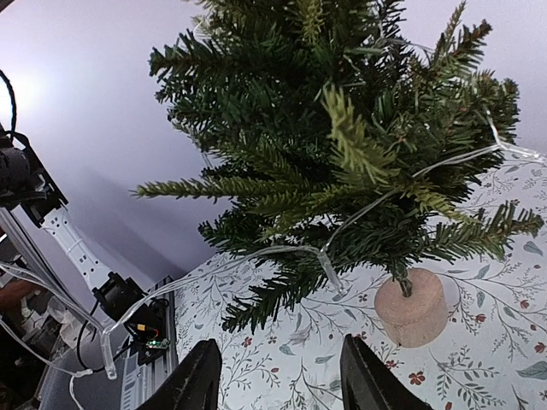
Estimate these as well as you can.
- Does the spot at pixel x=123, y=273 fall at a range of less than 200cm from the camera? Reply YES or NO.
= YES.
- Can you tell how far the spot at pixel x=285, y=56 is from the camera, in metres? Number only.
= 0.154
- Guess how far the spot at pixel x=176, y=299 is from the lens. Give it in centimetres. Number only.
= 62.9
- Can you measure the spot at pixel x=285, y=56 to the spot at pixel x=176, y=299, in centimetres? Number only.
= 61.3
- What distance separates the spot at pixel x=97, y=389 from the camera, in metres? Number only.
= 0.449
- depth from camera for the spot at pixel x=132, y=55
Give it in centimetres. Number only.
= 60.9
